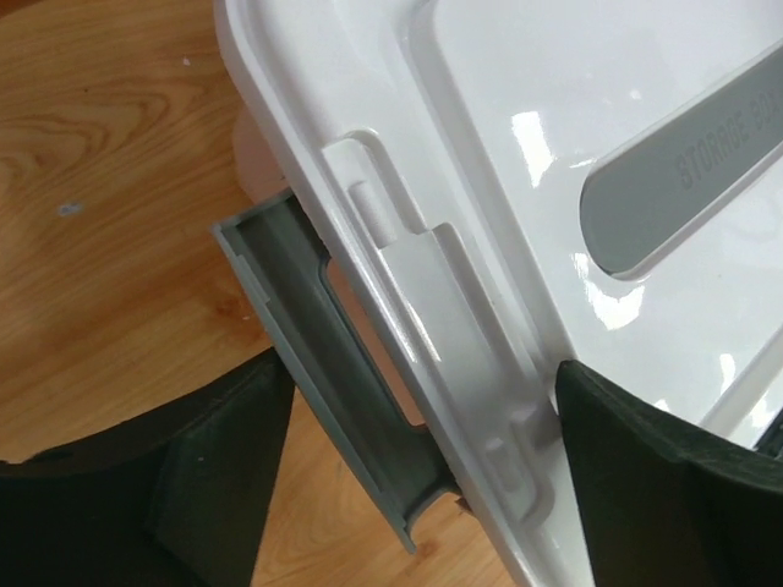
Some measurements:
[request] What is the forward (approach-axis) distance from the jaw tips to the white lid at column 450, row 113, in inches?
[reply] approximately 1.2 inches
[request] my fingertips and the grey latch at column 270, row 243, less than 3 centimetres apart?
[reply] no
